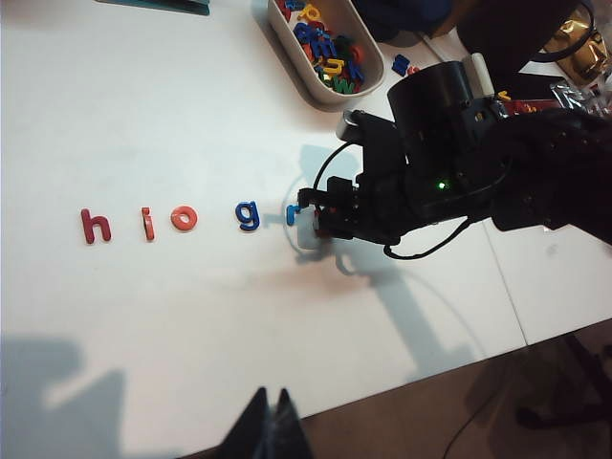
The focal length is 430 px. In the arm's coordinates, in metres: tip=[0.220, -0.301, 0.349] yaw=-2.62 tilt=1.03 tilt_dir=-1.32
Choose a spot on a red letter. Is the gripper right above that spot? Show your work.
Red letter: at (182, 210)
Where the gripper would land: (138, 436)
Gap right in the picture ~ 0.000 m
Gap up in the picture ~ 0.203 m
Picture right, in the arm's axes = (cos(yaw), sin(yaw)) = (cos(-2.62), sin(-2.62)) = (-0.867, -0.498)
Picture up, in the arm's axes = (-sin(yaw), cos(yaw)) = (0.498, -0.867)
Move = gap right * picture right + gap up * picture up = 0.000 * (-0.867, -0.498) + 0.203 * (0.498, -0.867) = (0.101, -0.176) m
New position = tip + move = (0.220, -0.301) + (0.101, -0.176) = (0.321, -0.477) m
Distance to move = sqrt(0.101**2 + (-0.176)**2) = 0.203 m
Lined up (within 0.02 m)? 0.203 >= 0.02, so no
